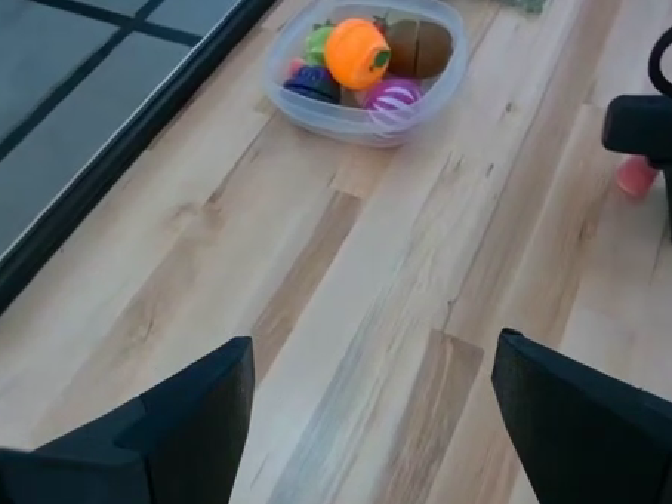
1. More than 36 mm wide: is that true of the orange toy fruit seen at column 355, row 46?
yes
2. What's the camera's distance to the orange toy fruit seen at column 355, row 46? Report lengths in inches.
From the lens, the orange toy fruit seen at column 355, row 46 is about 15 in away.
